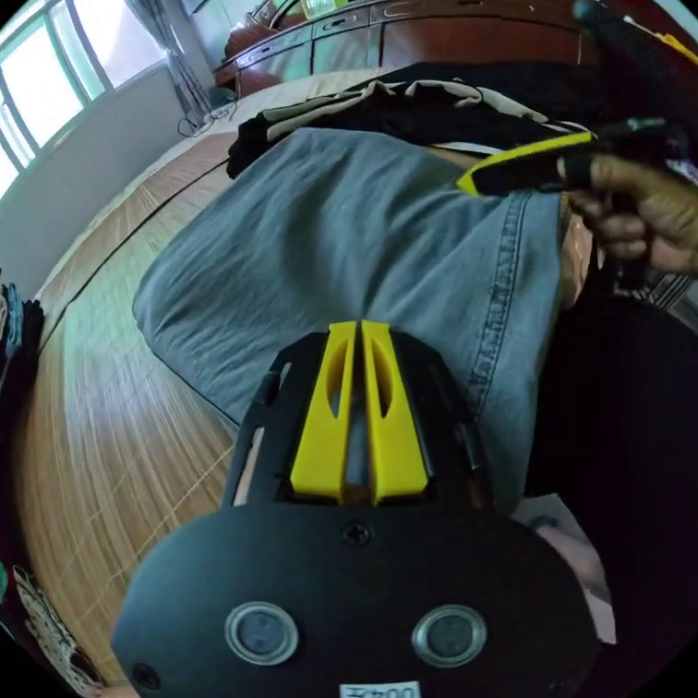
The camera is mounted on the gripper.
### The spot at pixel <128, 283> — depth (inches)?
Approx. 14.5 inches.

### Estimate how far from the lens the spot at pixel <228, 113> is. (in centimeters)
Approx. 95.7 centimeters.

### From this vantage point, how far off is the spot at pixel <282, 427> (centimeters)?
Approx. 7.6 centimeters.

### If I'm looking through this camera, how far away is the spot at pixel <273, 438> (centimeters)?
Approx. 7.4 centimeters.

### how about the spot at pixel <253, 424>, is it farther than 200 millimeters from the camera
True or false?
False.

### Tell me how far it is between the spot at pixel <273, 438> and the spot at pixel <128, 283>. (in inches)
Approx. 19.7 inches.

